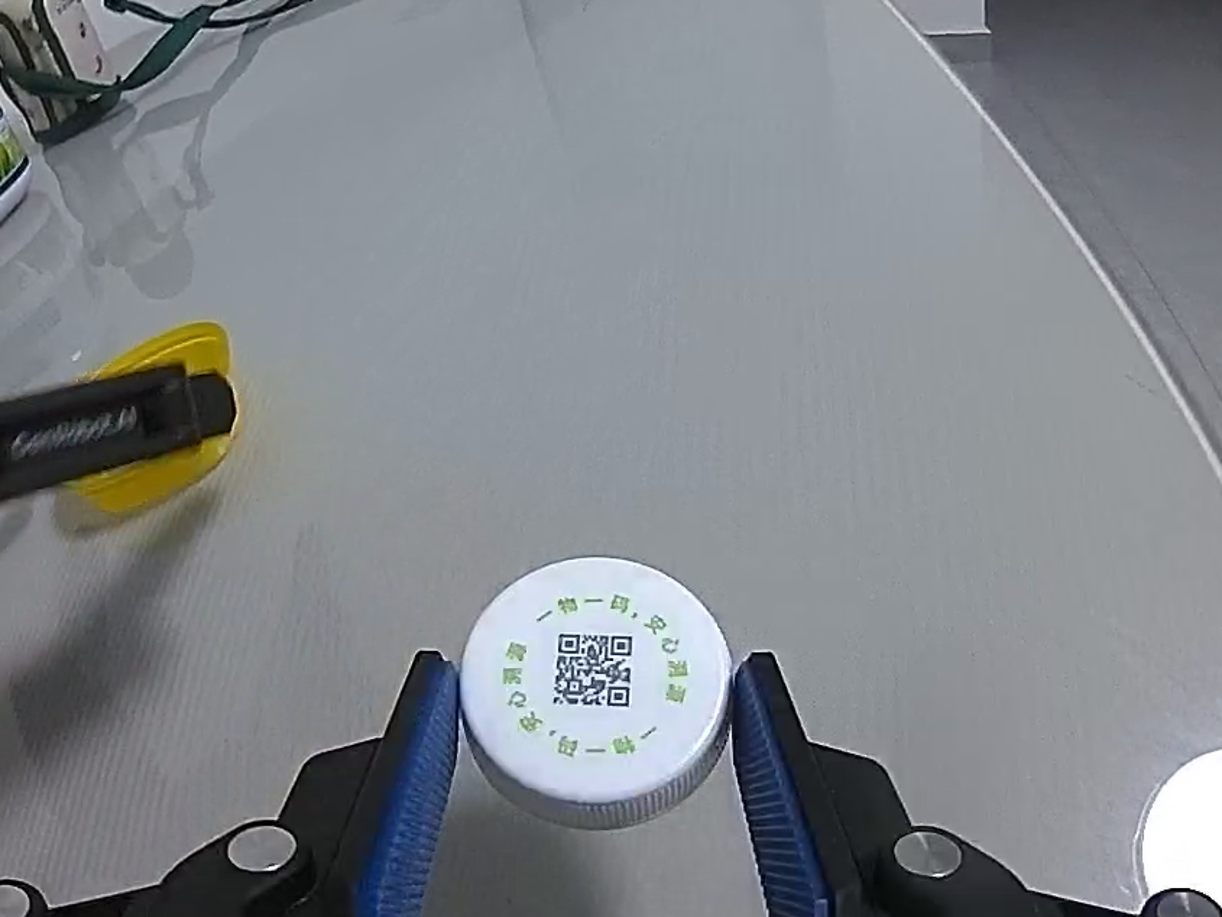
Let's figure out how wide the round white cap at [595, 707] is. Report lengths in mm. I'd put it at 36mm.
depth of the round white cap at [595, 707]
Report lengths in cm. The round white cap at [595, 707] sits about 11.5cm away.
